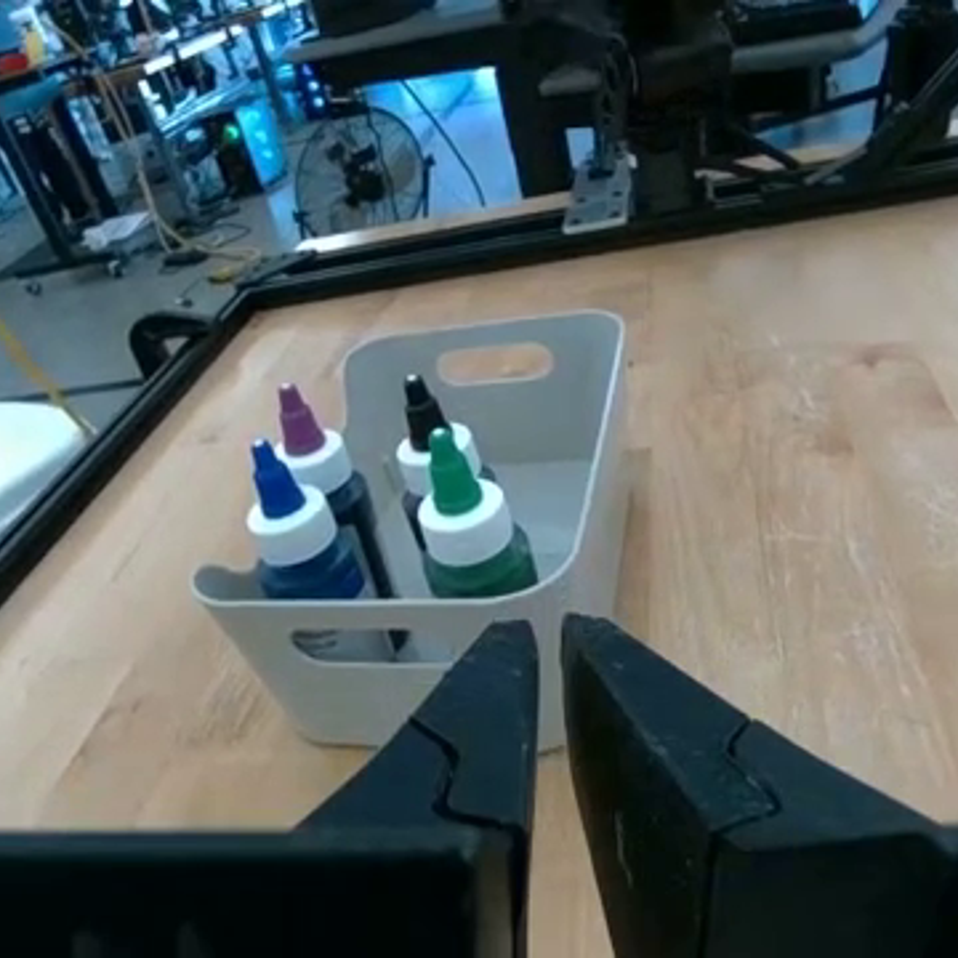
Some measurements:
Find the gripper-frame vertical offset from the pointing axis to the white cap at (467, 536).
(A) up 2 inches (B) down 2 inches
B
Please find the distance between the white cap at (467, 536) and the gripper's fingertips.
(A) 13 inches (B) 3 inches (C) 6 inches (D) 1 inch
C
